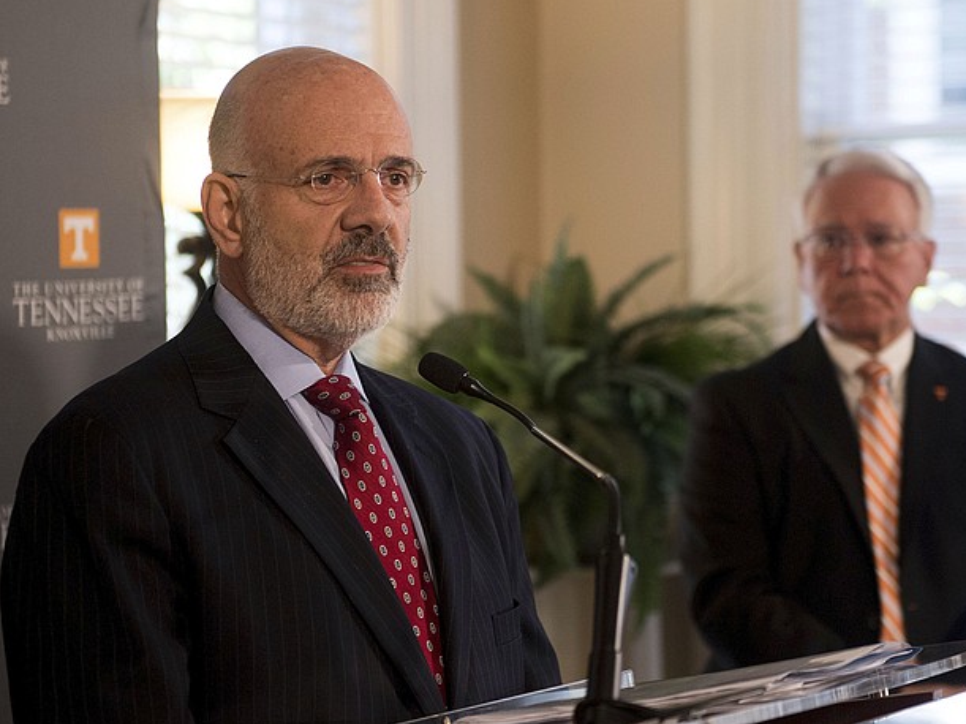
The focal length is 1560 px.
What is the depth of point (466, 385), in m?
1.568
